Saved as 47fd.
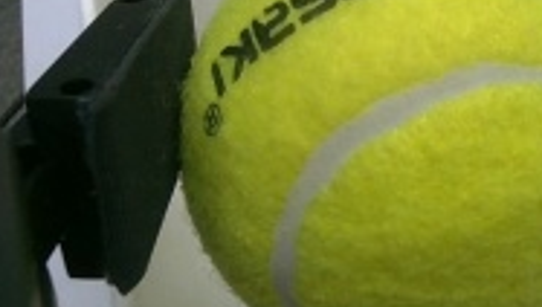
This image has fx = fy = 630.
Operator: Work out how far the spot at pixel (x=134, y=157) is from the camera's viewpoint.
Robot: 8.3 cm
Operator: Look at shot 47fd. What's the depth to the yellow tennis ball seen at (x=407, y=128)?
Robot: 5.8 cm
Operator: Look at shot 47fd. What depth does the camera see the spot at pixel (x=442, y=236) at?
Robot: 6.1 cm
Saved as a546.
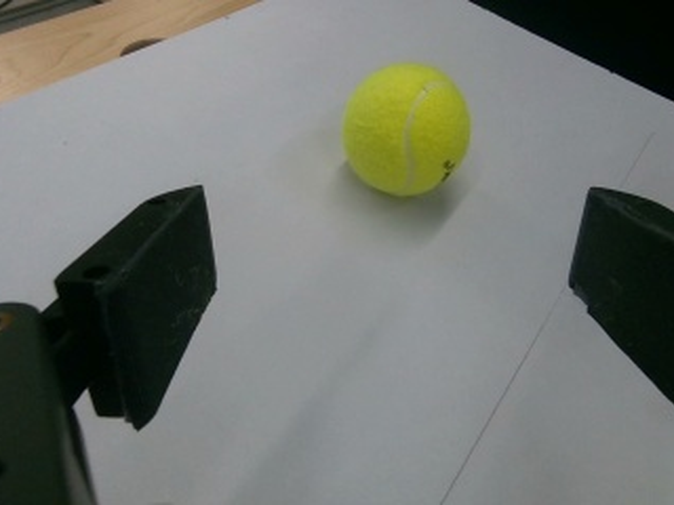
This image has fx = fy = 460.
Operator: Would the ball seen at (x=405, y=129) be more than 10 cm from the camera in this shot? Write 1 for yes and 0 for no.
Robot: 1
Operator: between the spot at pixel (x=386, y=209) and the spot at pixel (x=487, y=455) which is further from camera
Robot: the spot at pixel (x=386, y=209)
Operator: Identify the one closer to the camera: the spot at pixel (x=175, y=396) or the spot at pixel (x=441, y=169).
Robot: the spot at pixel (x=175, y=396)
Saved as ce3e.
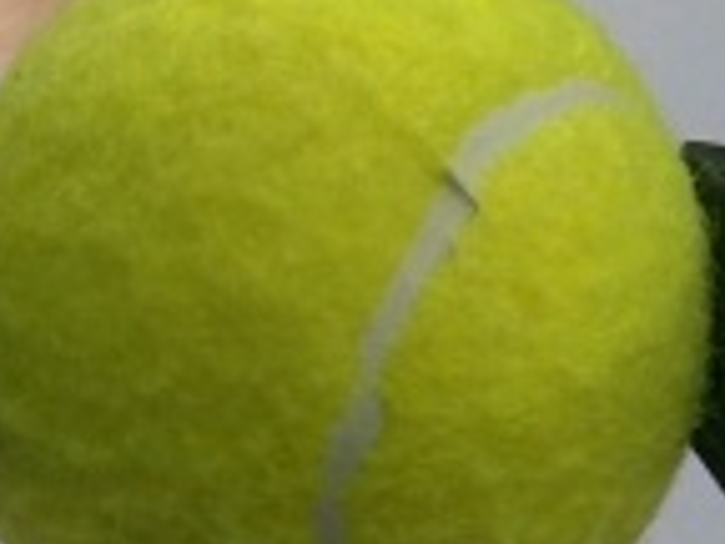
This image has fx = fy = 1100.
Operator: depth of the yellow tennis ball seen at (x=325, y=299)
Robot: 6.4 cm
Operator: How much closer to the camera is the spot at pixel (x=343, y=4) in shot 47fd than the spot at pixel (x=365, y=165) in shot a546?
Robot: 16.5 cm
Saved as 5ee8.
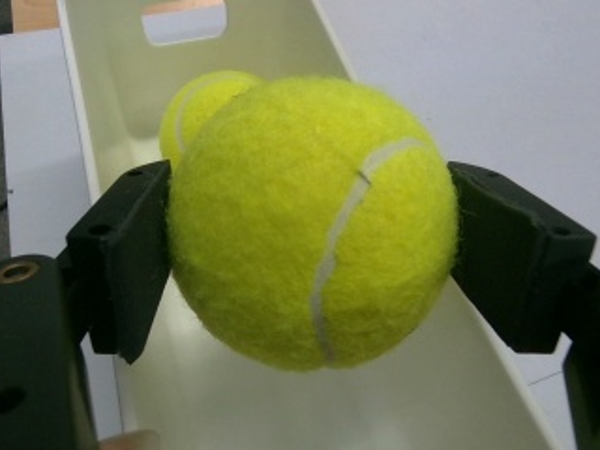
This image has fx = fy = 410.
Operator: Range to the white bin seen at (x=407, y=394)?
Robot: 16.1 cm
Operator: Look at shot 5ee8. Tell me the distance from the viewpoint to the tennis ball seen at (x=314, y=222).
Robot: 6.3 cm
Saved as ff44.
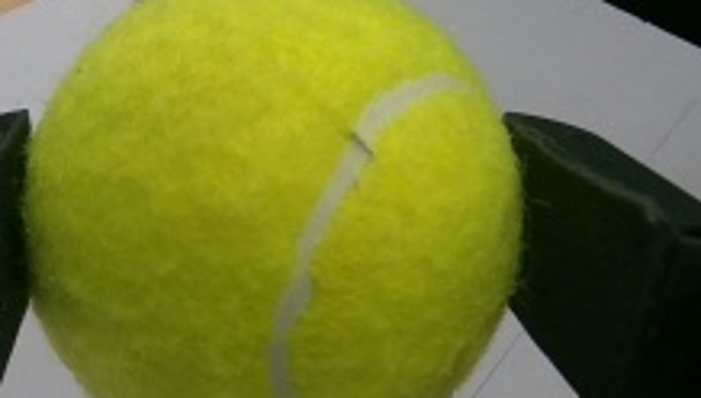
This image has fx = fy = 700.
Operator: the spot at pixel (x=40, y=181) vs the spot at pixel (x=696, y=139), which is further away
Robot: the spot at pixel (x=696, y=139)
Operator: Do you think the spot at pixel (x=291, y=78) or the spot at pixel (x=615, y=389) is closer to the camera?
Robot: the spot at pixel (x=291, y=78)
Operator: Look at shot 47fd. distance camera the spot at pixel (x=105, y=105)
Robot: 7.6 cm
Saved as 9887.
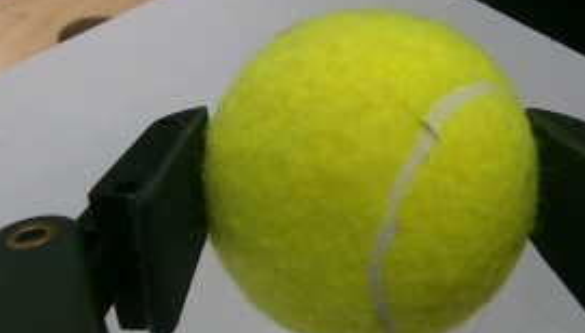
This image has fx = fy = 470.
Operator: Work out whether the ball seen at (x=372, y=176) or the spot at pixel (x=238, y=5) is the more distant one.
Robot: the spot at pixel (x=238, y=5)
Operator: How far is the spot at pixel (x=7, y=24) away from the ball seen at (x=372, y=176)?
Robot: 38.0 cm
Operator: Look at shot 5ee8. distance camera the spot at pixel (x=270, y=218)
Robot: 6.4 cm
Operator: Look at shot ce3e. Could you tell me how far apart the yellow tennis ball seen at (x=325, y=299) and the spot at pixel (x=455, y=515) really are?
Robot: 1.6 cm
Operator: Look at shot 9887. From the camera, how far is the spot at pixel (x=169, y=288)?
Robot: 7.9 cm
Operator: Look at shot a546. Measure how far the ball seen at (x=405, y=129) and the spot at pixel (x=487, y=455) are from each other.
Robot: 14.3 cm
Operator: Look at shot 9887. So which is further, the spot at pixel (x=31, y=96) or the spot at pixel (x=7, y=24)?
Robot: the spot at pixel (x=7, y=24)
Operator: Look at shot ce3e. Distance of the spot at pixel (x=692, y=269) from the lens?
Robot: 8.1 cm
